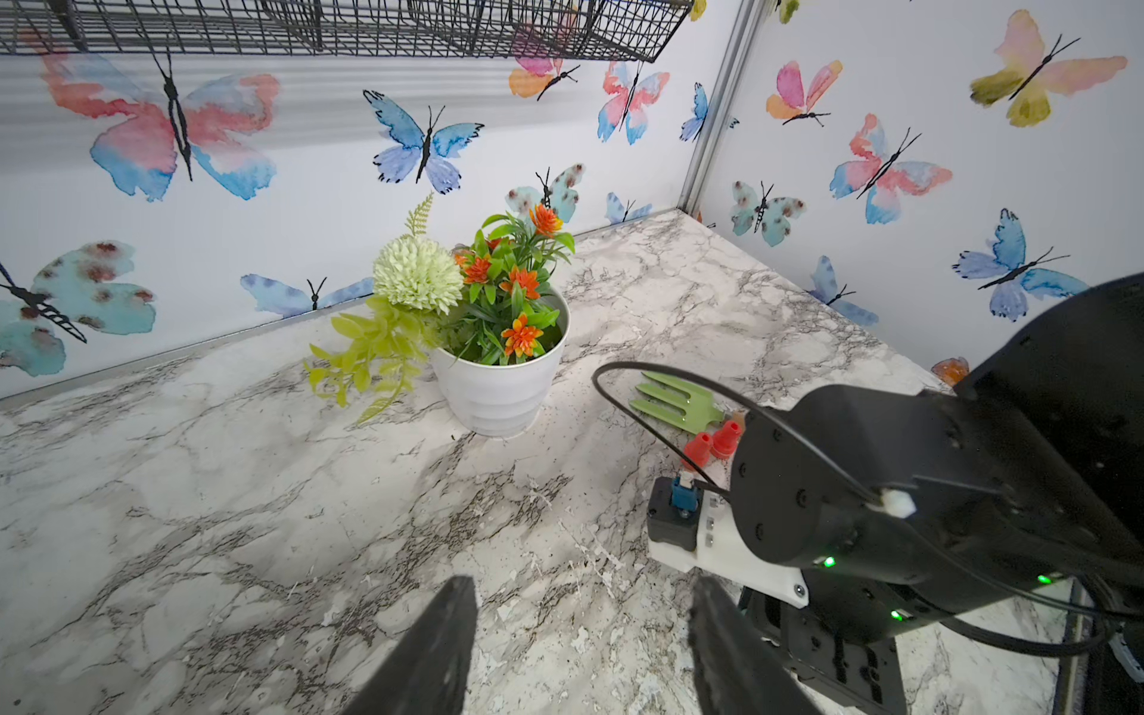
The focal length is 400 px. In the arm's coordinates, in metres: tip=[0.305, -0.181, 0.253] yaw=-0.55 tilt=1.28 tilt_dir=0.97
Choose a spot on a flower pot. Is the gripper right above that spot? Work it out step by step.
Flower pot: pixel (494, 395)
Spot straight below the gripper: below the image
Error right in the image ~ -0.045 m
Error up in the image ~ 0.194 m
Image right, in the arm's axes = (cos(yaw), sin(yaw)) = (cos(-0.55), sin(-0.55)) = (0.853, -0.523)
Image up, in the arm's axes = (-sin(yaw), cos(yaw)) = (0.523, 0.853)
Move = error right * image right + error up * image up = -0.045 * (0.853, -0.523) + 0.194 * (0.523, 0.853) = (0.063, 0.189) m
Target = tip + move = (0.305, -0.181) + (0.063, 0.189) = (0.368, 0.008) m
Length of the move = sqrt(0.063**2 + 0.189**2) = 0.199 m
Lined up (within 0.02 m)? 0.199 >= 0.02, so no
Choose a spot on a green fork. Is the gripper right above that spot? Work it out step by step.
Green fork: pixel (685, 408)
Spot straight below the gripper: below the image
Error right in the image ~ 0.163 m
Error up in the image ~ 0.268 m
Image right, in the arm's axes = (cos(yaw), sin(yaw)) = (cos(-0.55), sin(-0.55)) = (0.853, -0.523)
Image up, in the arm's axes = (-sin(yaw), cos(yaw)) = (0.523, 0.853)
Move = error right * image right + error up * image up = 0.163 * (0.853, -0.523) + 0.268 * (0.523, 0.853) = (0.279, 0.143) m
Target = tip + move = (0.305, -0.181) + (0.279, 0.143) = (0.584, -0.038) m
Length of the move = sqrt(0.279**2 + 0.143**2) = 0.314 m
Lined up (within 0.02 m)? 0.314 >= 0.02, so no
